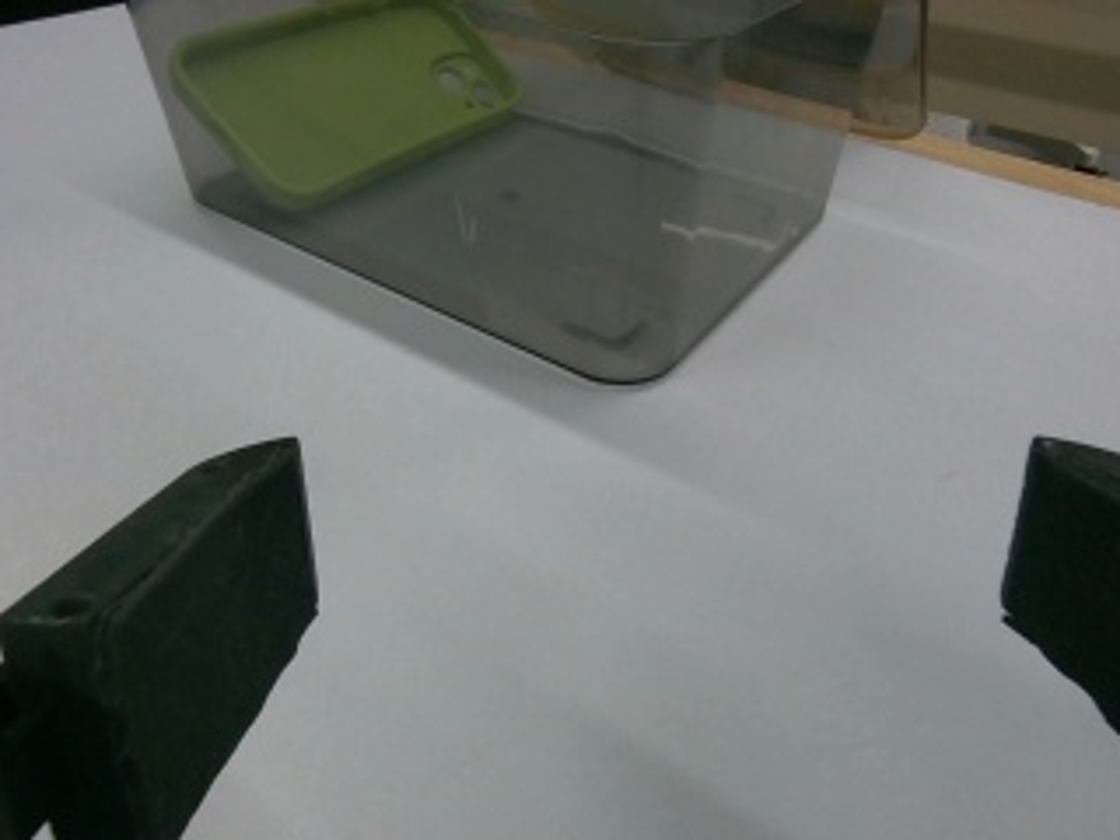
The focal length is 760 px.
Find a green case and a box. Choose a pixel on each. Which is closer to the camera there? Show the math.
Green case: at (337, 92), depth ~ 22.1 cm
Box: at (551, 162), depth ~ 19.1 cm
Compare the depths: 19.1 < 22.1
Closer: box
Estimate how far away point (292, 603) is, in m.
0.085
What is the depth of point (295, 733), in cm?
14.8
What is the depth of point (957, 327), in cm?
26.4
